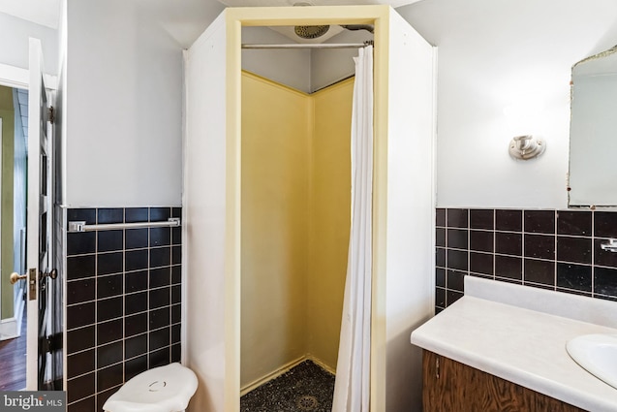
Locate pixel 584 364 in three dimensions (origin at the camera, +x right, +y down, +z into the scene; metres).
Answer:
(0.80, 0.46, 0.83)

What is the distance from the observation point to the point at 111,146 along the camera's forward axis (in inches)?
54.8

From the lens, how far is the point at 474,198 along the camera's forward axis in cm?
143

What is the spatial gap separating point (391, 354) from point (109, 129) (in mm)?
1660

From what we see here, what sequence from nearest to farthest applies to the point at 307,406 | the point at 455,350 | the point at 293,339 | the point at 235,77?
the point at 455,350, the point at 235,77, the point at 307,406, the point at 293,339

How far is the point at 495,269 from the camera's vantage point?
137 cm

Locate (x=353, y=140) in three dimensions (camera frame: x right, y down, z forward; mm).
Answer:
(210, -310, 1363)

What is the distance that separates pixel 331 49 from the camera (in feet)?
6.80

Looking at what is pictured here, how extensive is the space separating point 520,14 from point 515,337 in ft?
4.48

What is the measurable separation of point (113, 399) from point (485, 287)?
1709 mm

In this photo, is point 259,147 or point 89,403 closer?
point 89,403

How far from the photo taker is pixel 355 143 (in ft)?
4.47

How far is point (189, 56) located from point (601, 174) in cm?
195

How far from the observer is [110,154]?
1390 mm

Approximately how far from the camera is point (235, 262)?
1.22m

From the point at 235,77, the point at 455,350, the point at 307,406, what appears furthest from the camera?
the point at 307,406

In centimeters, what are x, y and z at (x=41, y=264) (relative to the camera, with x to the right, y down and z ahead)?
(-132, 29, 143)

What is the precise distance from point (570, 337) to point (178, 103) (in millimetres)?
2010

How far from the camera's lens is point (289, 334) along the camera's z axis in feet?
7.01

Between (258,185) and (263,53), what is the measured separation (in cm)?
89

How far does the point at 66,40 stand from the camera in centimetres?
129

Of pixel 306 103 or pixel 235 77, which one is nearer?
pixel 235 77
